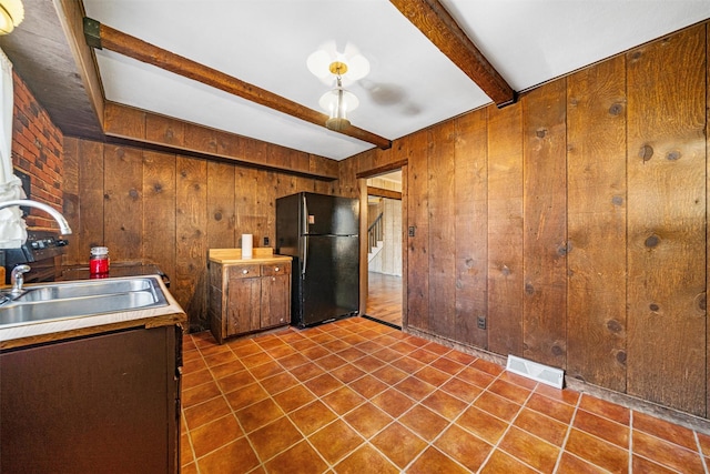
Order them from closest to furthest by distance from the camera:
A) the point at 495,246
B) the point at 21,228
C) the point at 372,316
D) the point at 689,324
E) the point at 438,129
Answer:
1. the point at 21,228
2. the point at 689,324
3. the point at 495,246
4. the point at 438,129
5. the point at 372,316

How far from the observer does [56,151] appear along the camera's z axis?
6.97 feet

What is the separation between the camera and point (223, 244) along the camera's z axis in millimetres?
3209

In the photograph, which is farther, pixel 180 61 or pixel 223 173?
pixel 223 173

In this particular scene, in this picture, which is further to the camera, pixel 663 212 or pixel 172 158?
pixel 172 158

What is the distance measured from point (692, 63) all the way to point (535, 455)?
2.40 metres

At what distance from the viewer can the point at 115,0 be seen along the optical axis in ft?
4.34

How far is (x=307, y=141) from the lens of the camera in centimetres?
329

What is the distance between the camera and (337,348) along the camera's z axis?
260 cm

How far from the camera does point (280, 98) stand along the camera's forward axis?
2.22 meters

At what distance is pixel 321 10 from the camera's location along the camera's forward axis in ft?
4.55

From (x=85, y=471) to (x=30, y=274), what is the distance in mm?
1253

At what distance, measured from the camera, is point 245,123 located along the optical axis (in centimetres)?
277

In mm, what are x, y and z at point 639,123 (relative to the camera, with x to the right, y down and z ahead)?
(1843, -733, 1677)

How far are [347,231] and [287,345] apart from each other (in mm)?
1601

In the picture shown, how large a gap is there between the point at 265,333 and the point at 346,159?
105 inches

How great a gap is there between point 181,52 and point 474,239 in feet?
8.85

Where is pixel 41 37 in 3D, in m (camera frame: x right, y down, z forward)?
(-1.50, -0.95, 1.24)

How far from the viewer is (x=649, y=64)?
164 cm

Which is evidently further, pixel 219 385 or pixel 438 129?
pixel 438 129

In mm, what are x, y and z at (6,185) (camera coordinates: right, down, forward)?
(-1641, -240, 1218)

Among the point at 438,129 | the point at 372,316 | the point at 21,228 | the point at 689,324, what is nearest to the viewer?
the point at 21,228

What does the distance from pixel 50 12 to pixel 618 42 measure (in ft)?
9.98
